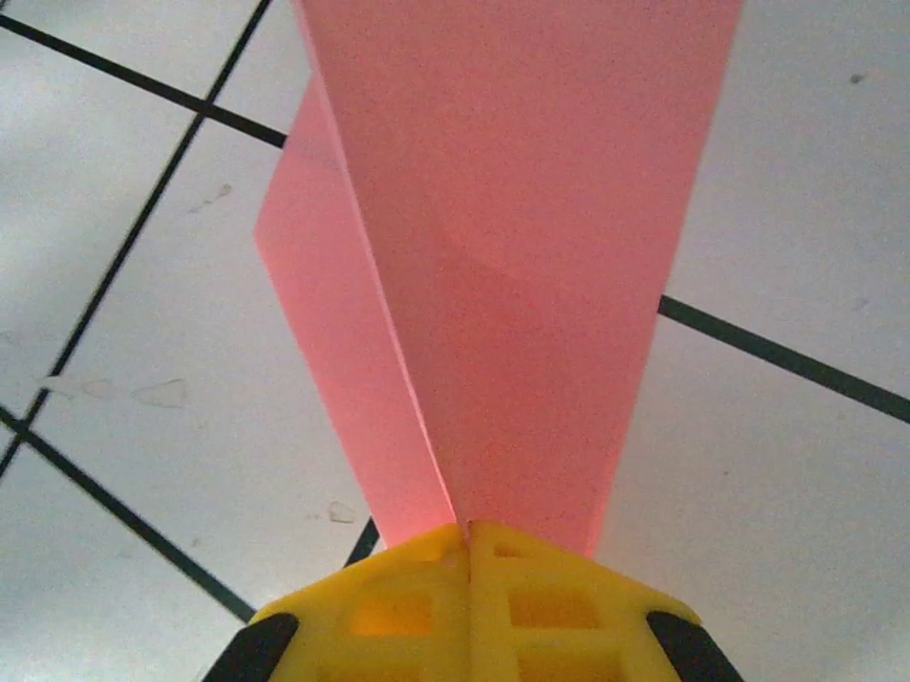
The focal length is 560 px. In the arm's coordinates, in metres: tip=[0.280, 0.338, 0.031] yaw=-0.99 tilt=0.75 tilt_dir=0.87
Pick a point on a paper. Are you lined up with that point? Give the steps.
Paper: at (526, 213)
Spot straight below the gripper: (492, 542)
Error right in the image ≈ 0.011 m
Error up in the image ≈ 0.067 m
Image right, in the arm's axes = (cos(yaw), sin(yaw)) = (cos(-0.99), sin(-0.99)) = (0.549, -0.836)
Image up, in the arm's axes = (-sin(yaw), cos(yaw)) = (0.836, 0.549)
Move = error right · image right + error up · image up = 0.011 · (0.549, -0.836) + 0.067 · (0.836, 0.549) = (0.062, 0.028) m
Target = tip + move = (0.280, 0.338) + (0.062, 0.028) = (0.342, 0.366) m
Length of the move = √(0.062² + 0.028²) = 0.068 m
Lined up (within 0.02 m)? 0.068 ≥ 0.02, so no
